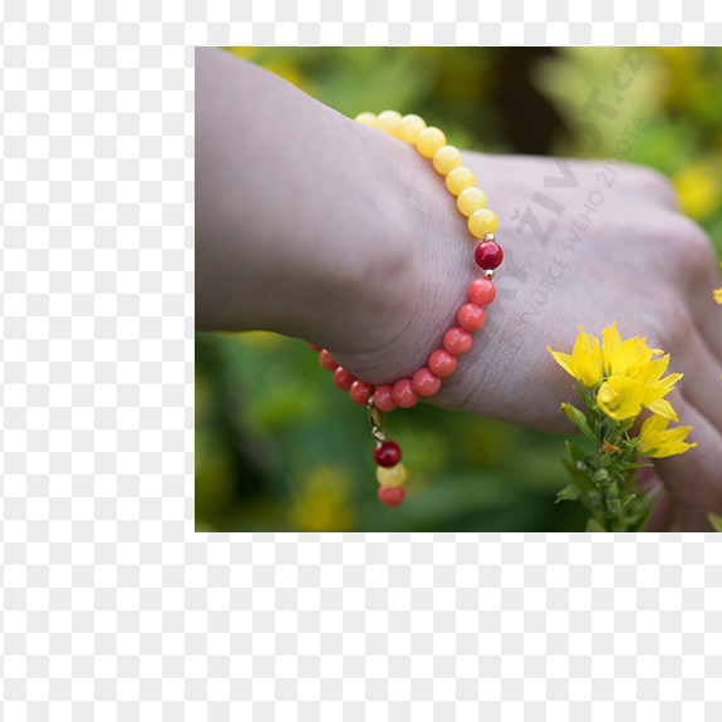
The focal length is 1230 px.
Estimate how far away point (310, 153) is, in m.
0.280
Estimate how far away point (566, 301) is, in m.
0.320
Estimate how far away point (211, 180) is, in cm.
27.2
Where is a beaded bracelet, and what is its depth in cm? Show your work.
Position in the image: (465, 314)
Edges: (389, 502), (442, 133)
Span in the image = sqrt((442 - 389)^2 + (502 - 133)^2) = 373 px
Physical span ≈ 9.5 cm
Depth = focal length * physical span / span in the image = 1230 * 9.5 / 373 = 31.3 cm
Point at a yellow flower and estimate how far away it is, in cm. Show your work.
Position in the image: (620, 373)
Edges: (546, 347), (676, 414)
Span in the image = sqrt((676 - 546)^2 + (414 - 347)^2) = 146 px
Physical span ≈ 3.4 cm
Depth = focal length * physical span / span in the image = 1230 * 3.4 / 146 = 28.6 cm
